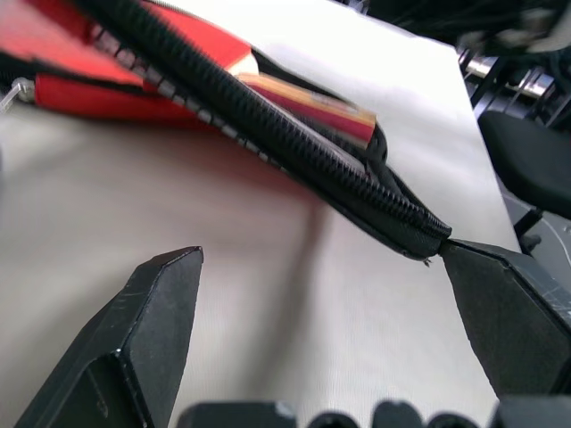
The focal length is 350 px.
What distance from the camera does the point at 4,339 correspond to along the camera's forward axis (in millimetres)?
97

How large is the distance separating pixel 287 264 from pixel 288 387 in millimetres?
48

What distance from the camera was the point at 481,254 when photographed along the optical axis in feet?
0.269

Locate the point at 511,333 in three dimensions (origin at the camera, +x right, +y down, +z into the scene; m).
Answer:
(0.047, 0.025, 0.072)

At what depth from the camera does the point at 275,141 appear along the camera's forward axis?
0.255ft

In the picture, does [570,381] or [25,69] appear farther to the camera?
[25,69]

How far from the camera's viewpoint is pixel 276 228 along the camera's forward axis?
15.4 cm

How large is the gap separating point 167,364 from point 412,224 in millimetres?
67

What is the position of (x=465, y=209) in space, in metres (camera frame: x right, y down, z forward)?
(0.114, -0.003, 0.222)

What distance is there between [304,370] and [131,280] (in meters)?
0.066

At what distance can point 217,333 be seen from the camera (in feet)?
0.370

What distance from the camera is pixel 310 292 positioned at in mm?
136

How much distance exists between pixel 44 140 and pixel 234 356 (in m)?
0.126

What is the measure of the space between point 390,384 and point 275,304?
47 mm

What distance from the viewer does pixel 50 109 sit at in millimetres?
165

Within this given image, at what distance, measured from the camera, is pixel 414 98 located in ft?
1.105

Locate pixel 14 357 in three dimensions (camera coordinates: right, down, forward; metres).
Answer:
(-0.075, 0.039, 0.095)

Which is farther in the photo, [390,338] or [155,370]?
[390,338]

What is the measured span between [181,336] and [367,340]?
0.237 ft

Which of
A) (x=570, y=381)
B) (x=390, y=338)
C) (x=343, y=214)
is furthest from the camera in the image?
(x=390, y=338)

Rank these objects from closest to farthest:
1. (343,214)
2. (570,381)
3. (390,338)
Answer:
(570,381), (343,214), (390,338)

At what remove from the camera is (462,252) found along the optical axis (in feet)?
0.294

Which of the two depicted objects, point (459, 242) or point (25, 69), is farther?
point (25, 69)
